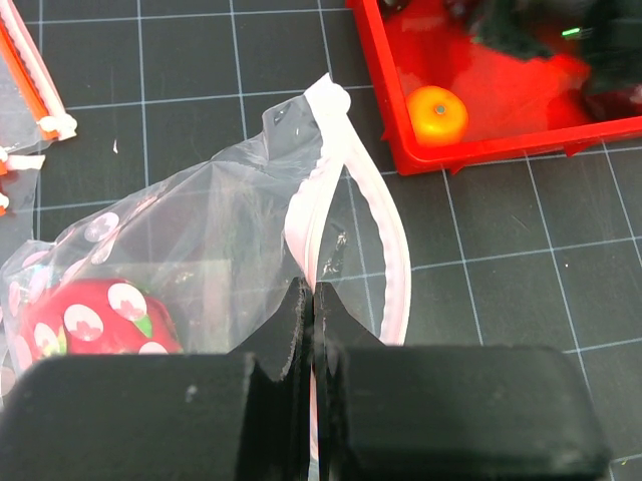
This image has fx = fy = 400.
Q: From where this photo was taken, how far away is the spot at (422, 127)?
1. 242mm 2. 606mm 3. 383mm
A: 3
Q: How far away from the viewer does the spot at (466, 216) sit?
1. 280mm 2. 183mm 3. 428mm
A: 3
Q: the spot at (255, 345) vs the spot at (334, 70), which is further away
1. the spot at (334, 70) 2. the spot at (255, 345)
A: 1
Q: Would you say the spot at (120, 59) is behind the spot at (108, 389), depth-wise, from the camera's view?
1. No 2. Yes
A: 2
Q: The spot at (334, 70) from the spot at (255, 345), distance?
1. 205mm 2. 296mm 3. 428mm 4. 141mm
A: 3
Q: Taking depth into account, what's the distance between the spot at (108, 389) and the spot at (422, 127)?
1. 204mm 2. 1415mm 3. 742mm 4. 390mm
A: 4
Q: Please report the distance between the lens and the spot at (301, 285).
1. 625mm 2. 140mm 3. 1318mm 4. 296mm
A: 2
